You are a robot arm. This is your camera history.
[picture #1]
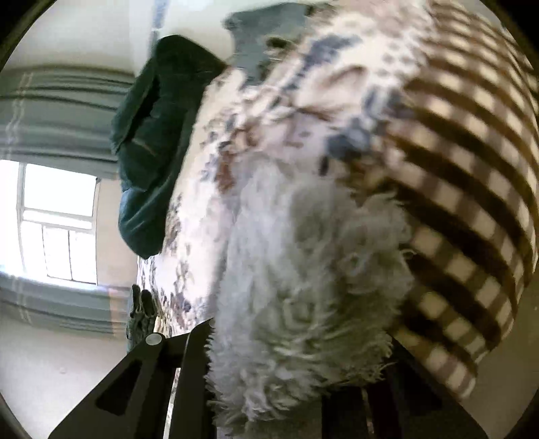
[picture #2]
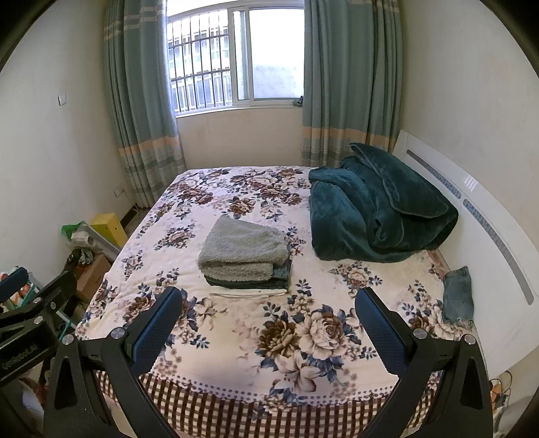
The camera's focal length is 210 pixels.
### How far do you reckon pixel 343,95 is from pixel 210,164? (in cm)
Somewhere around 137.6 centimetres.

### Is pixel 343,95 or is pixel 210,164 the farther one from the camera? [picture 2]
Pixel 210,164 lies farther out.

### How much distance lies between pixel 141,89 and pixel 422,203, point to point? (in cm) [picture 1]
About 75.9 centimetres, straight-line.

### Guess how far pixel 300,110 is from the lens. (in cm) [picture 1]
It's roughly 19.4 centimetres from the lens.

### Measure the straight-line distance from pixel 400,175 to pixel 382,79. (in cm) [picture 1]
The distance is about 8.8 centimetres.

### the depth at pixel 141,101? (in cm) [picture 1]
Maybe 48.4 centimetres.

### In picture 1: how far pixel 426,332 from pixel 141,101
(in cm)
About 78.5 centimetres apart.

